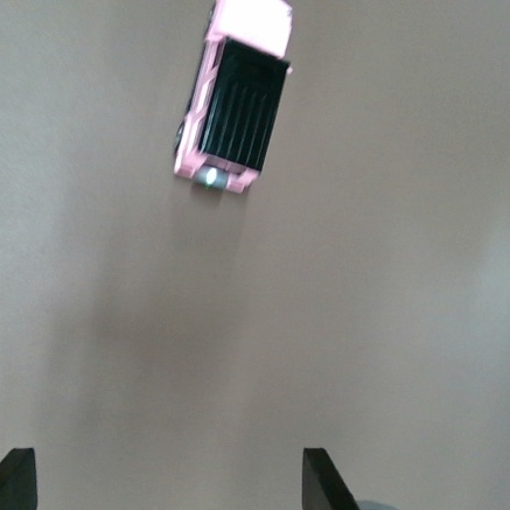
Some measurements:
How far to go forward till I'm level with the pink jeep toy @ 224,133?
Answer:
4.7 inches.
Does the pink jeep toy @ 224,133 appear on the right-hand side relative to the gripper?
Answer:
Yes.
